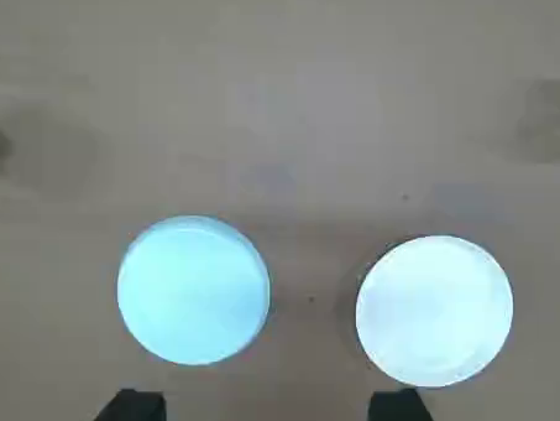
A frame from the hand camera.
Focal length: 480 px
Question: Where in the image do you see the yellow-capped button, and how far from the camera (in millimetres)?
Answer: There isn't a yellow-capped button in this view.

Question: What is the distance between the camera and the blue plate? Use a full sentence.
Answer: From the viewpoint of this photo, the blue plate is 537 millimetres away.

